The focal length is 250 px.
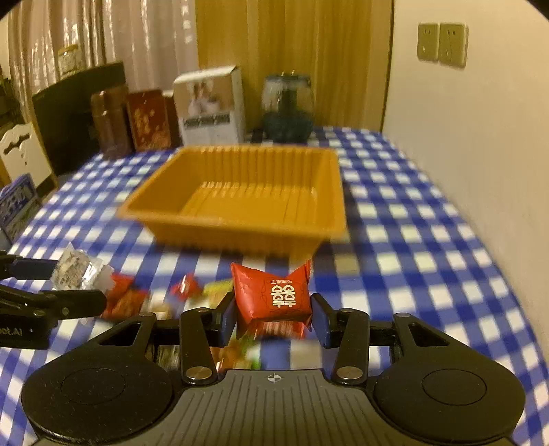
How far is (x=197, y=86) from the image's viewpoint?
45.5 cm

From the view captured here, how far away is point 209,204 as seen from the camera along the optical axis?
398 mm

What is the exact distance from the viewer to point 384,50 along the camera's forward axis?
0.503m

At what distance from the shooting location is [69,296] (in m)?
0.112

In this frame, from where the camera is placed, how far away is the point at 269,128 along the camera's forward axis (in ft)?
1.847

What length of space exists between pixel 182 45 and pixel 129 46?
13.90 inches

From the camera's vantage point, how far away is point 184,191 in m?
0.407

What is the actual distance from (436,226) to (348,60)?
485mm

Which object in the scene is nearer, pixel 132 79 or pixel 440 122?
pixel 440 122

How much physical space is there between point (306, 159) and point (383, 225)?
0.158 metres

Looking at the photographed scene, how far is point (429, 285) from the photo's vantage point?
26.0 cm

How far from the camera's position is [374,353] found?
20.3 centimetres

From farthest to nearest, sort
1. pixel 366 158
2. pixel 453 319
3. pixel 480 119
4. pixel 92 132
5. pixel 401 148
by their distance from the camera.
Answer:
pixel 92 132, pixel 401 148, pixel 366 158, pixel 480 119, pixel 453 319

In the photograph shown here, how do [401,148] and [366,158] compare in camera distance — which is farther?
[401,148]

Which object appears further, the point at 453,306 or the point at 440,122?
the point at 440,122

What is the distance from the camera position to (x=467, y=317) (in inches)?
8.68

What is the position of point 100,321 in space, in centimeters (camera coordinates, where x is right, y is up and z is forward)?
(-19.7, -9.5, 23.1)

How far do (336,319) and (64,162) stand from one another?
1.127 metres

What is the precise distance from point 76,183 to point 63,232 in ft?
0.693

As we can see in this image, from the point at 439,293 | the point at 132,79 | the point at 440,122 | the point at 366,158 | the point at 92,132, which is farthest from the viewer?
the point at 132,79

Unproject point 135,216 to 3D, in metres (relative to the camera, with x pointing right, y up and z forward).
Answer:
(-0.164, 0.025, 0.272)

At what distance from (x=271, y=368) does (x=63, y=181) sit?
1109mm

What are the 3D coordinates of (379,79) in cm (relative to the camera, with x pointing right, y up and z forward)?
(28.6, 42.8, 56.1)
